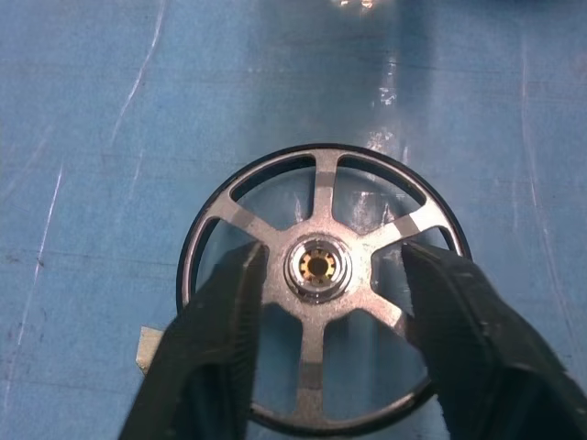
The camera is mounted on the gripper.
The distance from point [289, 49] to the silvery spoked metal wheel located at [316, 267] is 8.4 cm.
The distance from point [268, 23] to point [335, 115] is 4.8 cm.
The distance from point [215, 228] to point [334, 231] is 4.1 cm.
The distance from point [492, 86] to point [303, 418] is 12.5 cm.
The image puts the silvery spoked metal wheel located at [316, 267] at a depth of 11.0 cm.
